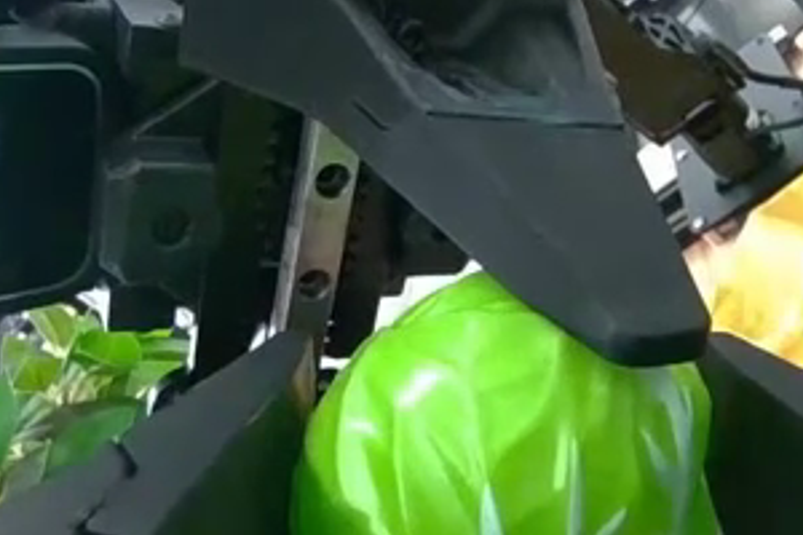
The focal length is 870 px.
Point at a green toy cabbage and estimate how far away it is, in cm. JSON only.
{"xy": [504, 517], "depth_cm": 7.8}
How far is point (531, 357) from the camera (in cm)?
8.6
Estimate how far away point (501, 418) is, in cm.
8.2
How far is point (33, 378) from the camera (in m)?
0.305
